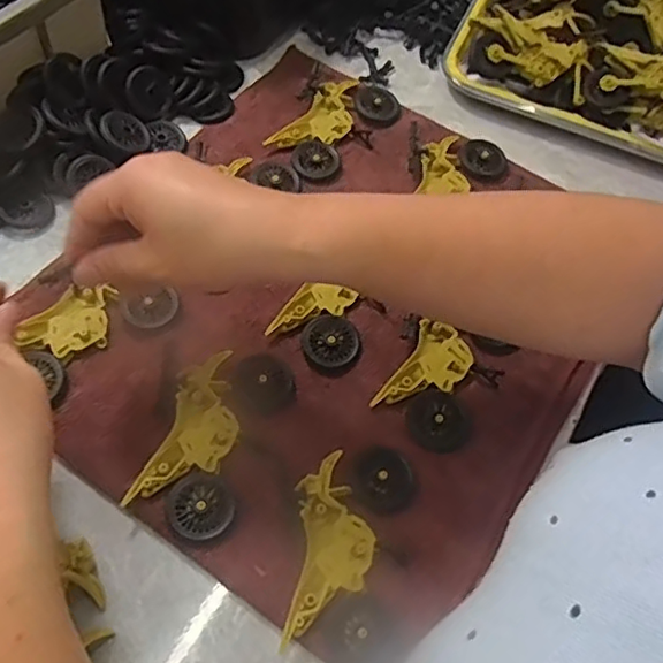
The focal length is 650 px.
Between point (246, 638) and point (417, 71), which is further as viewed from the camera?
point (417, 71)

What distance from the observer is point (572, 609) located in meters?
0.244

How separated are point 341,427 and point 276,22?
1.310 feet

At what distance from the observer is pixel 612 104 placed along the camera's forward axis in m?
0.557

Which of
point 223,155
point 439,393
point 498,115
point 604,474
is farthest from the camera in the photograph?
point 498,115

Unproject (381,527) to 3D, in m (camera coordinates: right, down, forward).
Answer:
(0.028, 0.110, 0.365)

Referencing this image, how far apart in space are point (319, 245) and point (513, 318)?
0.103 metres

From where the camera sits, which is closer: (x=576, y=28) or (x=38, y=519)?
(x=38, y=519)

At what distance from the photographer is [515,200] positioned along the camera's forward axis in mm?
316

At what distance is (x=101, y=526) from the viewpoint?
366 millimetres

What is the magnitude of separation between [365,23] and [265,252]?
0.405 metres

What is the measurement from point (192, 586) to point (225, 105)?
38.1cm

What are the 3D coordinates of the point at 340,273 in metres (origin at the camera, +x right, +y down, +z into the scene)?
(0.004, -0.027, 0.307)

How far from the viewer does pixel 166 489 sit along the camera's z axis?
1.206 feet

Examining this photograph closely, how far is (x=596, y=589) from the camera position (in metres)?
0.242

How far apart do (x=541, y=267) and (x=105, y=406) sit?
0.864 ft

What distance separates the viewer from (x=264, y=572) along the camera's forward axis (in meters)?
0.354

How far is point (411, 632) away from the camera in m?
0.339

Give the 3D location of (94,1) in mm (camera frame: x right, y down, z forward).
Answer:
(-191, -266, 524)

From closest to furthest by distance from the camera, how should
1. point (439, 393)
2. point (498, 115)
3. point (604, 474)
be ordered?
point (604, 474)
point (439, 393)
point (498, 115)

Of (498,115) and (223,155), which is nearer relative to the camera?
(223,155)

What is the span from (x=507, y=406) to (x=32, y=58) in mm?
418

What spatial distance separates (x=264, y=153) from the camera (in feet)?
1.684
